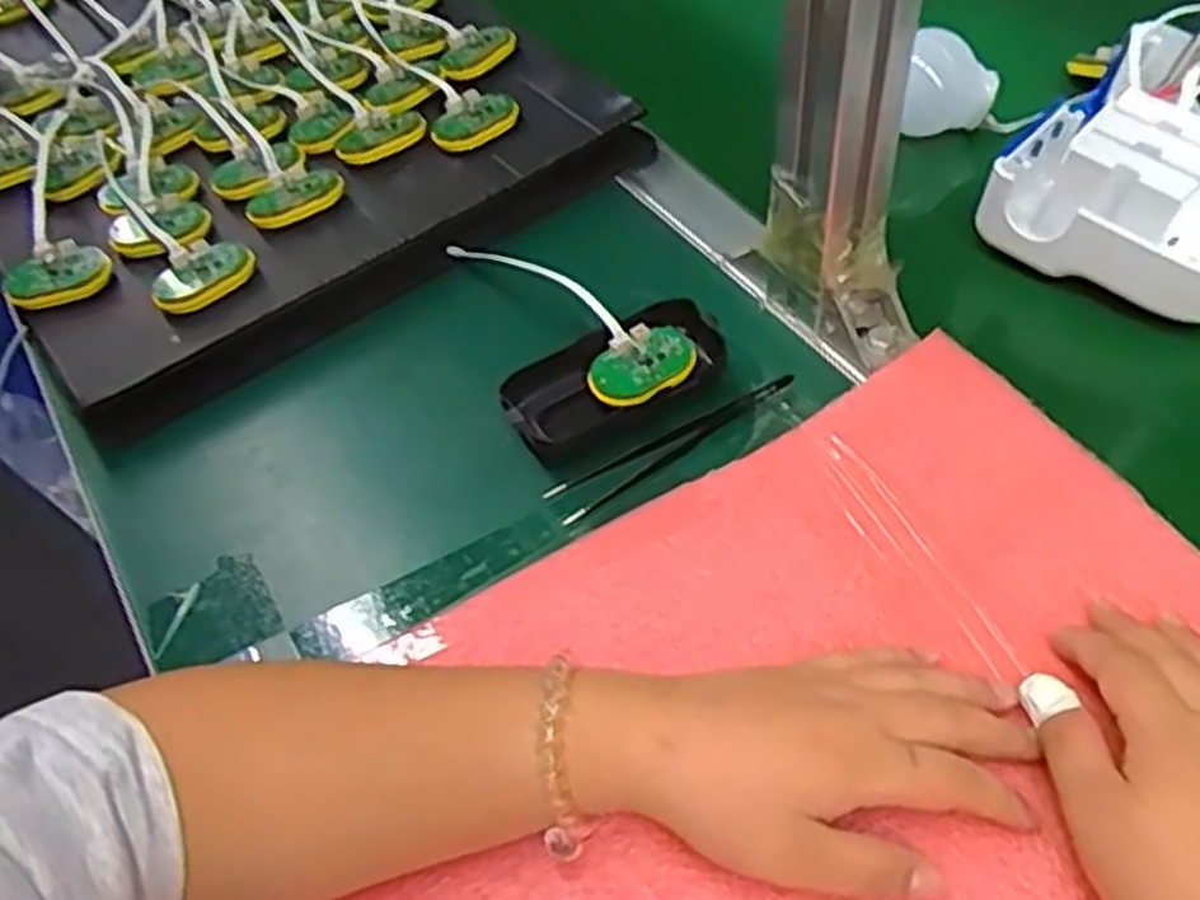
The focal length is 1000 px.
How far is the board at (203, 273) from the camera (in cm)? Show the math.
Edges: (152, 301), (249, 248)
Real size ~ 5.9 cm
Apparent size = sqrt((249 - 152)**2 + (301 - 248)**2) = 111 px
Depth = focal length * real size / apparent size = 1000 * 5.9 / 111 = 53.2 cm
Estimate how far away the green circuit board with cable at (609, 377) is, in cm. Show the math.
Edges: (445, 250), (696, 367)
Real size ~ 14.5 cm
Apparent size = sqrt((696 - 445)**2 + (367 - 250)**2) = 277 px
Depth = focal length * real size / apparent size = 1000 * 14.5 / 277 = 52.3 cm
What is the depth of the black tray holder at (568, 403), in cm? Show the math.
Edges: (516, 430), (715, 327)
Real size ~ 11.0 cm
Apparent size = sqrt((715 - 516)**2 + (430 - 327)**2) = 224 px
Depth = focal length * real size / apparent size = 1000 * 11.0 / 224 = 49.1 cm
